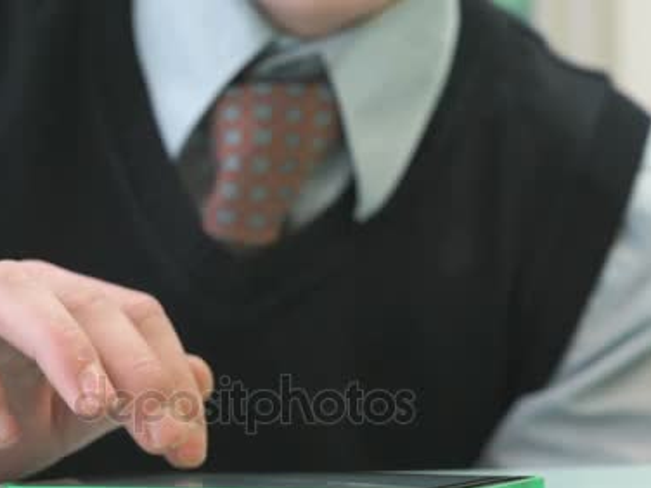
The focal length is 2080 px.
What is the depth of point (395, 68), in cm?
94.6
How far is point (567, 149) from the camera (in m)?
1.020
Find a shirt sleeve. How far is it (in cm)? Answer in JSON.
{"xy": [644, 340], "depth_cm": 100.1}
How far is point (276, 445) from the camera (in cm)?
101.2
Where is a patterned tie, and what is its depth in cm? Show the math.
Pixel: (265, 156)
Edges: (225, 243), (300, 83)
Span in the image = √((300 - 225)² + (243 - 83)²) = 177 px
Real span ≈ 7.8 cm
Depth = focal length × real span / span in the image = 2080 × 7.8 / 177 = 91.7 cm
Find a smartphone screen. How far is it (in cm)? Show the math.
Pixel: (302, 480)
Edges: (32, 483), (523, 480)
Span in the image = √((523 - 32)² + (483 - 480)²) = 491 px
Real span ≈ 14.8 cm
Depth = focal length × real span / span in the image = 2080 × 14.8 / 491 = 62.7 cm
